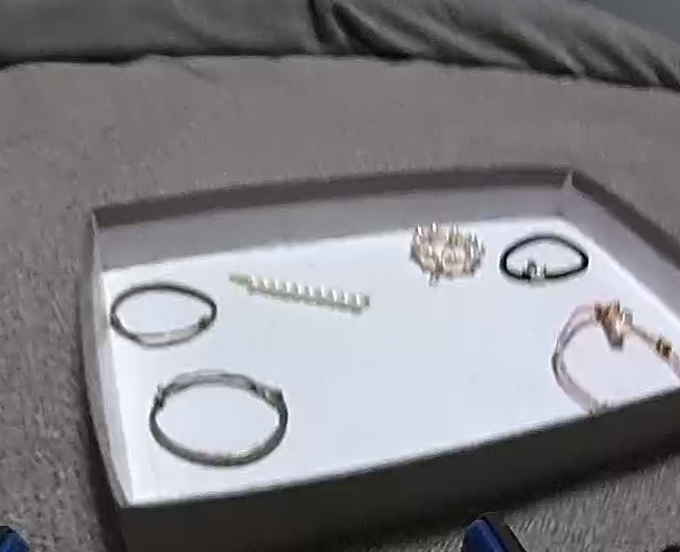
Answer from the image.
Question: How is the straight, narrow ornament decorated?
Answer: A row of pearl-like beads

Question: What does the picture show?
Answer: A shallow open box with a white inside holds several loop-shaped bands or bracelets and some pearly ornaments, resting on grey fabric.

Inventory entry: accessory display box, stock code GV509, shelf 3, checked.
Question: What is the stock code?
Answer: The stock code is GV509.

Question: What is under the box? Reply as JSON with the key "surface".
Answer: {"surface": "grey fabric"}

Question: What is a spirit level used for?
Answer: A spirit level is used to check whether a surface is perfectly horizontal or vertical.

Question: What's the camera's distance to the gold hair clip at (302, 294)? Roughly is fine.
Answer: About 12 in

